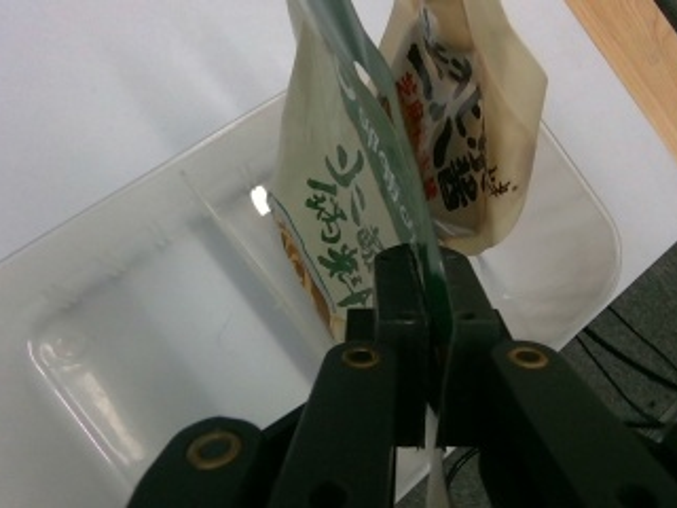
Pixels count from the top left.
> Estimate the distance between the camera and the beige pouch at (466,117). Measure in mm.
Around 132 millimeters
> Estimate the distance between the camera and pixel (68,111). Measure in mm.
Around 236 millimeters
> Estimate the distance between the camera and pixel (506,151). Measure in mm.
Around 104 millimeters
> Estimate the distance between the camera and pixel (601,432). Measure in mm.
Around 51 millimeters
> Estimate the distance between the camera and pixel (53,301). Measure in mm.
Around 222 millimeters
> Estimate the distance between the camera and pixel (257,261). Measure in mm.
Around 240 millimeters
